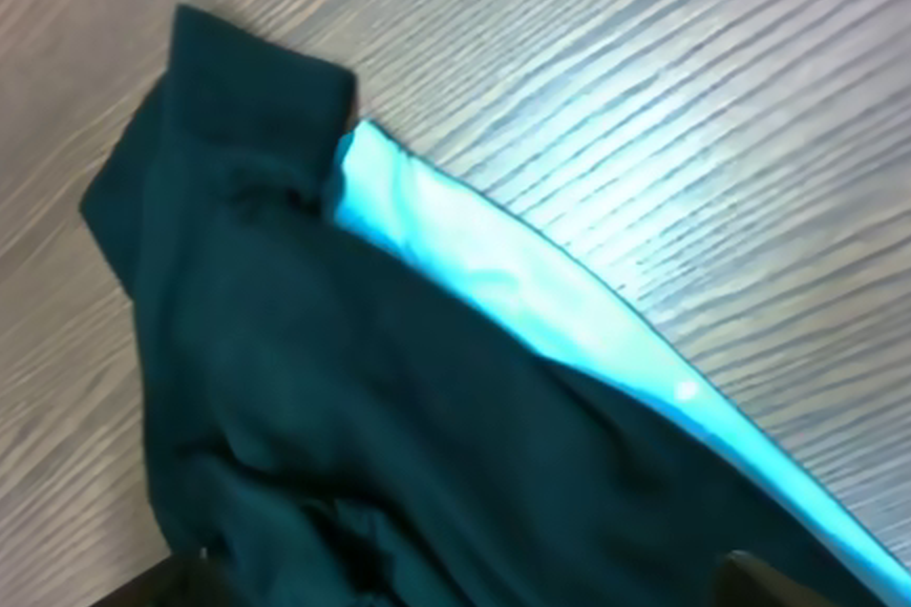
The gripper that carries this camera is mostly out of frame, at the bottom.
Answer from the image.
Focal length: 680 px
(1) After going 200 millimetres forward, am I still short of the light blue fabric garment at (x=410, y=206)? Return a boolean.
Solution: True
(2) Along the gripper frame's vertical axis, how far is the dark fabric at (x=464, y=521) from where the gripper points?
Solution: 145 millimetres down.
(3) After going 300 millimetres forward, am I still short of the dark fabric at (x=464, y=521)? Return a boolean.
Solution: False
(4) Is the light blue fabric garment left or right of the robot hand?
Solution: Left.
